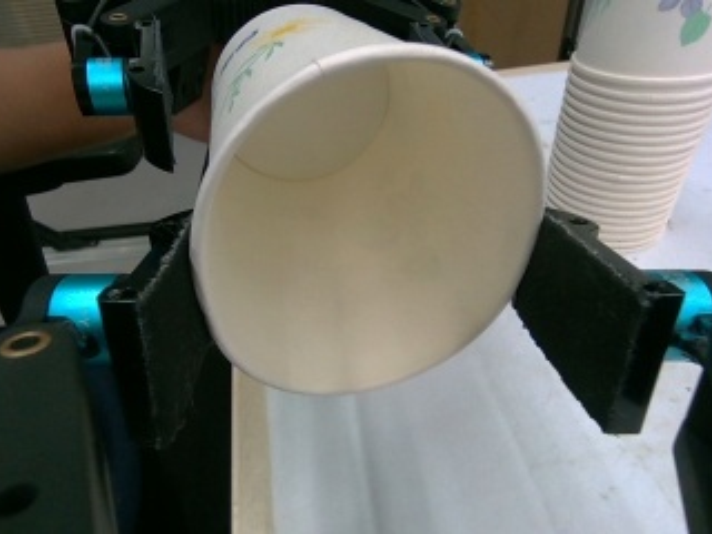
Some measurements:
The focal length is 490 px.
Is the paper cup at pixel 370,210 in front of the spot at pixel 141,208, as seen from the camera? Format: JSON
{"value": true}
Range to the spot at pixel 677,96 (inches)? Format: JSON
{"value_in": 9.3}
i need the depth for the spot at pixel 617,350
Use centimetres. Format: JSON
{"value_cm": 7.5}
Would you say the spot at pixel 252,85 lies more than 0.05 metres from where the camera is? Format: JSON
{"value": true}
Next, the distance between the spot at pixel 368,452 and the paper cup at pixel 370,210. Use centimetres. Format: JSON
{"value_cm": 11.3}
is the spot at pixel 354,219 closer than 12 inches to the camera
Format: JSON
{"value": true}
